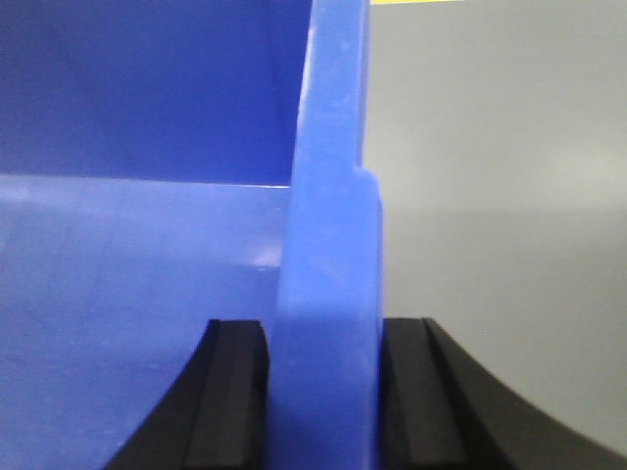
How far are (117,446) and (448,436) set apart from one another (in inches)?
9.24

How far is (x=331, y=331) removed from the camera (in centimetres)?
9.5

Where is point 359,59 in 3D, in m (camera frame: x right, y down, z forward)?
(0.013, -0.042, 0.127)

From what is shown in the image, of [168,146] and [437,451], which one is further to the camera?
[168,146]

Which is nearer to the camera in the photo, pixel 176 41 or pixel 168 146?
pixel 176 41

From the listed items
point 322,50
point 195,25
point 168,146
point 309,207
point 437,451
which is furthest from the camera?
point 168,146

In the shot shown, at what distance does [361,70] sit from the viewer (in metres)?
0.127

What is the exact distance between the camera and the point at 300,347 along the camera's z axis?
0.095m

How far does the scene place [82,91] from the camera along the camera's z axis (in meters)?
0.254

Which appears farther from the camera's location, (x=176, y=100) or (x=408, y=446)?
(x=176, y=100)

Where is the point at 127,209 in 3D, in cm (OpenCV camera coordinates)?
(-12.3, -0.6, 32.5)

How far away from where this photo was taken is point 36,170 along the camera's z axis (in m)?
0.332

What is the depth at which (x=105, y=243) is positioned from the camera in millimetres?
315

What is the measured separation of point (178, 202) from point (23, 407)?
0.479ft

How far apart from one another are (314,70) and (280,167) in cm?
18.2

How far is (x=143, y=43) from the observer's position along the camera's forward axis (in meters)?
0.226

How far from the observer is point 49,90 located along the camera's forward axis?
0.256 meters

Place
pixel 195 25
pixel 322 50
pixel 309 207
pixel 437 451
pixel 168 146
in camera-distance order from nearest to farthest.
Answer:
pixel 437 451 → pixel 309 207 → pixel 322 50 → pixel 195 25 → pixel 168 146

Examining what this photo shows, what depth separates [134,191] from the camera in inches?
12.97

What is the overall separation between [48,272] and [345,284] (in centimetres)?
27.3

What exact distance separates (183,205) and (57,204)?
0.090m

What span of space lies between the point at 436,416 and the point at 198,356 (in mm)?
47

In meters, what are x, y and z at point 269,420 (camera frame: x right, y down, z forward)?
(-0.008, 0.037, 0.089)
